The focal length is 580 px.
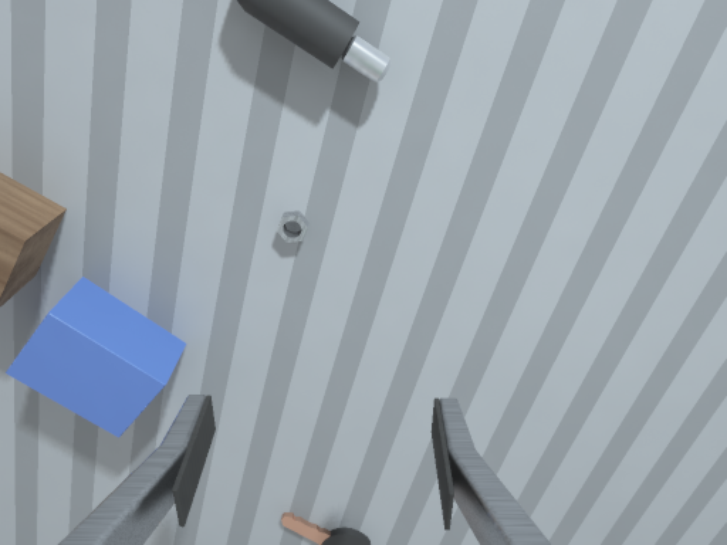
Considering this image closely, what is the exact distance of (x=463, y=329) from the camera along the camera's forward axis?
225 millimetres

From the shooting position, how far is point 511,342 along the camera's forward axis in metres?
0.227

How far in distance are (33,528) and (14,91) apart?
209 millimetres

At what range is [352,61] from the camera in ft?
0.556

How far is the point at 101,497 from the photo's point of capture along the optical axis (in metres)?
0.268

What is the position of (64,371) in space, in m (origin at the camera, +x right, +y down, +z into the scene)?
(-0.104, 0.034, 0.203)

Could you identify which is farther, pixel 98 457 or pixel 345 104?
pixel 98 457

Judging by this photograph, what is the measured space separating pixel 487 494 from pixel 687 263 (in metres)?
0.133

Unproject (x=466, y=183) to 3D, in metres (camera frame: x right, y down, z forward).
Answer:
(0.035, -0.030, 0.198)

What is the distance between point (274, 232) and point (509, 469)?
0.149 m

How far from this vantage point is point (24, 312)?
22.3cm

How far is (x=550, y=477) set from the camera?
26.0 cm

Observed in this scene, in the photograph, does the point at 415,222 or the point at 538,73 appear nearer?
the point at 538,73

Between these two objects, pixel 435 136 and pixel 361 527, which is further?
pixel 361 527

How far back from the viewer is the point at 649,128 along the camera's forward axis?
0.189 metres

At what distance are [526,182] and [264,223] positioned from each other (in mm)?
92

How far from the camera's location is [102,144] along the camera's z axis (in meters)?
0.193

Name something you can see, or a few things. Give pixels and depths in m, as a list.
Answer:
- key (323, 532): 0.273 m
- nut (291, 234): 0.204 m
- plug (321, 33): 0.162 m
- block (98, 358): 0.200 m
